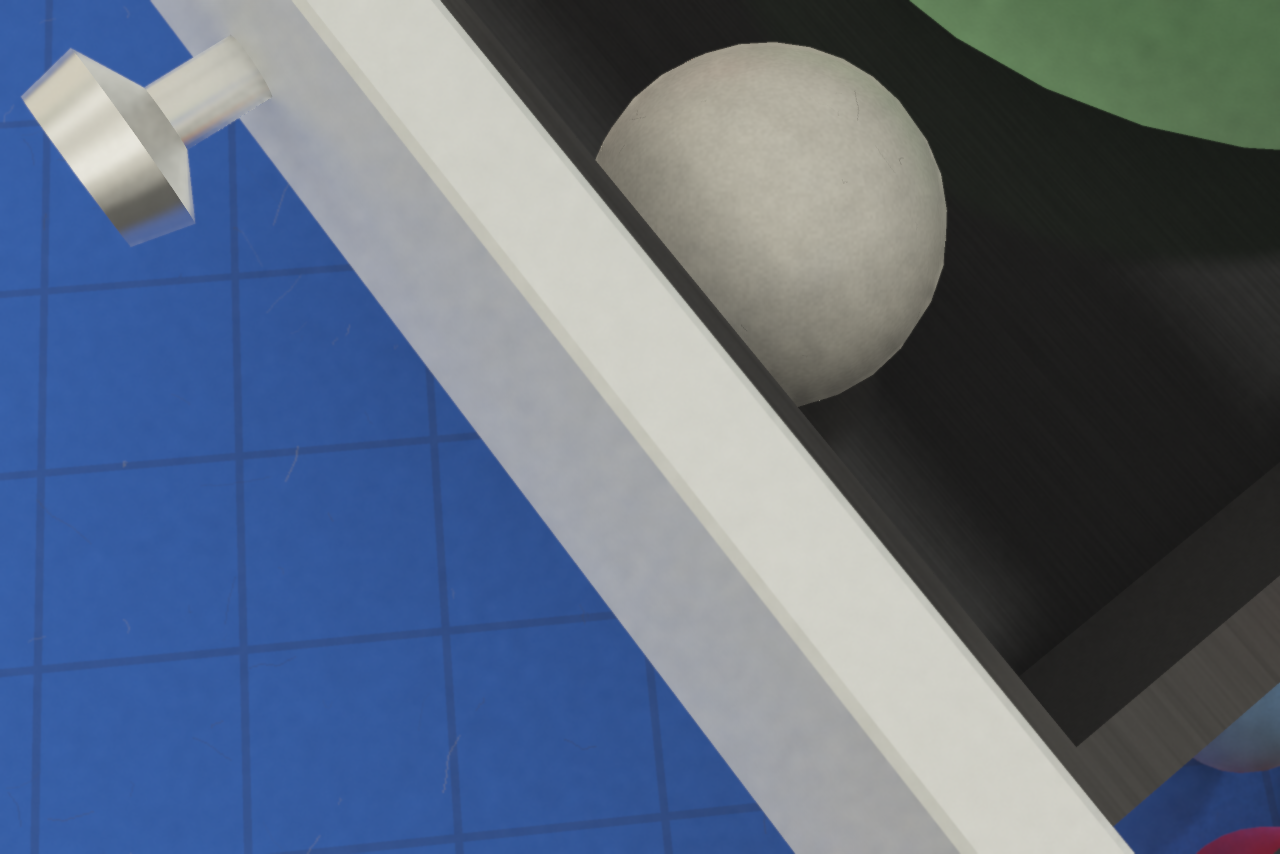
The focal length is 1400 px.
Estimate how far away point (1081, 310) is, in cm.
24.9
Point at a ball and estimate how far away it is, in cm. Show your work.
Location: (789, 205)
Opposite edges: (690, 60), (911, 331)
Size in the image = sqrt((911 - 690)**2 + (331 - 60)**2) = 350 px
Physical size ~ 5.2 cm
Depth = focal length * physical size / size in the image = 1400 * 5.2 / 350 = 20.8 cm
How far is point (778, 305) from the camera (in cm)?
19.5
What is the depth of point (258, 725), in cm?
35.3
